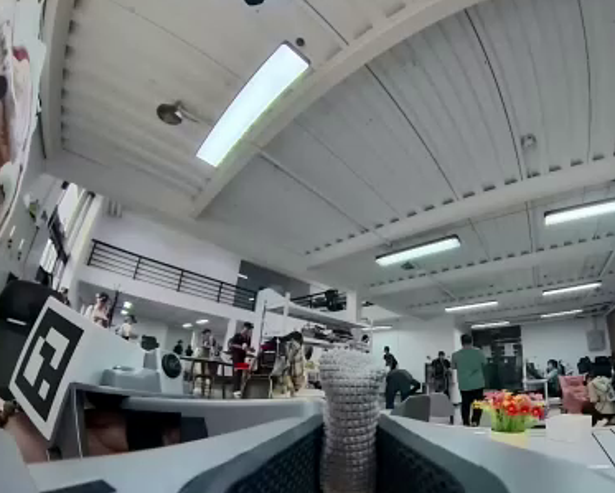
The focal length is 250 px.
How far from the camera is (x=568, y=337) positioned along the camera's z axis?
360.9 centimetres

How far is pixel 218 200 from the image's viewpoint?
3.266 meters

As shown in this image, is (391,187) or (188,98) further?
(391,187)

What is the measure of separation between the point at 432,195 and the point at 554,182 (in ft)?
4.405

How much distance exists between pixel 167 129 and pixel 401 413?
3383mm

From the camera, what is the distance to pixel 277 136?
2299mm

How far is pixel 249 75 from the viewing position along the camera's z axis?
5.817 ft

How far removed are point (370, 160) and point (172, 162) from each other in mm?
2124

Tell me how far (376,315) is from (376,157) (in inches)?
153.83

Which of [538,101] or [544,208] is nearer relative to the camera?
[538,101]

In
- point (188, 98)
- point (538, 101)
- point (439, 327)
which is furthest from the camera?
point (439, 327)

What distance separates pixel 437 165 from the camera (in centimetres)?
227.1

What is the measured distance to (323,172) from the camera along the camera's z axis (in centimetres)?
264.5

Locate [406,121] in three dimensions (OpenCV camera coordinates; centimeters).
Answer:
(78.9, -108.5, 193.4)

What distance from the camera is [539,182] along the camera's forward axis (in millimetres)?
1925

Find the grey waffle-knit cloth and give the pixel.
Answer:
(348, 446)

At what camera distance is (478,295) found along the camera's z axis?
491.7 centimetres

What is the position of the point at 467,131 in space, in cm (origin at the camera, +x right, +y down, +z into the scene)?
(133.3, -106.7, 184.9)
